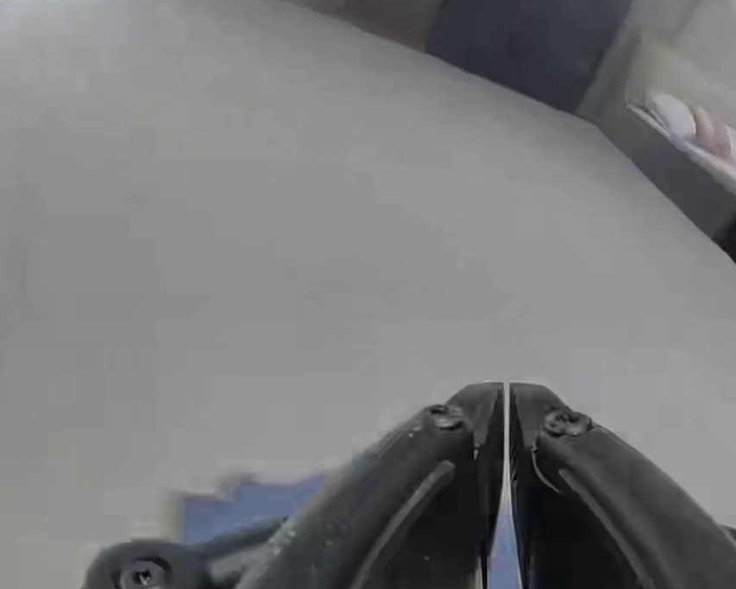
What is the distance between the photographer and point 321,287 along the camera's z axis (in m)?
0.393

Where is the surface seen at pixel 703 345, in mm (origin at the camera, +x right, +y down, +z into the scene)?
(403, 82, 510)

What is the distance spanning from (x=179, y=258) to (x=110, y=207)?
7.8cm

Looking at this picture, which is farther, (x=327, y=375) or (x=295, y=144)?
(x=295, y=144)

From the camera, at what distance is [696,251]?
780 mm

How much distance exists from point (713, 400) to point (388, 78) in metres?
0.801

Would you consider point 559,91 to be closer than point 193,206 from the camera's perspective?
No

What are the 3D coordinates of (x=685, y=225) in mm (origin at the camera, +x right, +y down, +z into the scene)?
(673, -126, 889)

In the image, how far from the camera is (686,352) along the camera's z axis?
0.482 m

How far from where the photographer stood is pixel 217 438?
27.0cm

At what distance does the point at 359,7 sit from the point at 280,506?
193.2 cm

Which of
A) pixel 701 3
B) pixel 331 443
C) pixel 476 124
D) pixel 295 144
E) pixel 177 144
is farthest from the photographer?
pixel 701 3

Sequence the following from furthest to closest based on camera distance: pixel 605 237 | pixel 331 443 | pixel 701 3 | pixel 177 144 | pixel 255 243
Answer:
pixel 701 3
pixel 605 237
pixel 177 144
pixel 255 243
pixel 331 443

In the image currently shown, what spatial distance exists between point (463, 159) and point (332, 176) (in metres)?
0.270

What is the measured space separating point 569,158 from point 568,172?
116 millimetres

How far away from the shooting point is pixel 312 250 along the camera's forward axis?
42.3 cm

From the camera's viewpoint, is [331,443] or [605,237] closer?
[331,443]

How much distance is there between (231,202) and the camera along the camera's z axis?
0.433 m

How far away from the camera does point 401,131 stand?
27.66 inches

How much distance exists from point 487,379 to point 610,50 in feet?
10.178

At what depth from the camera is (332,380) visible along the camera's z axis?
1.076 feet

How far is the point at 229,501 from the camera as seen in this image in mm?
244

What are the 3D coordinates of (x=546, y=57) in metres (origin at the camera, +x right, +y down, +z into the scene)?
(1.073, -1.474, 2.659)
